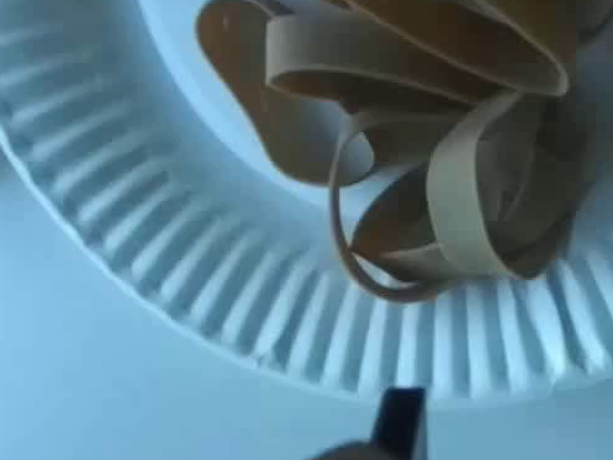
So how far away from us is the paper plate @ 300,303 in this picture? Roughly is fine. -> 23 centimeters
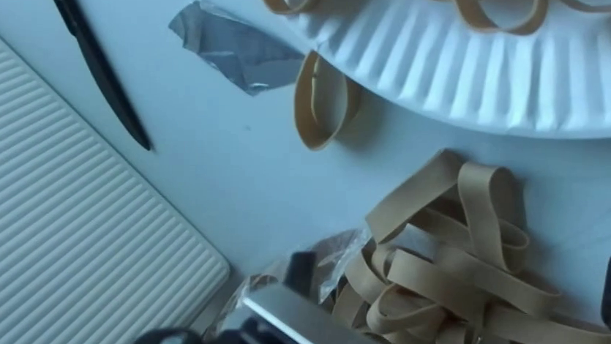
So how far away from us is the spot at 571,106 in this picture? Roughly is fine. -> 16 centimeters
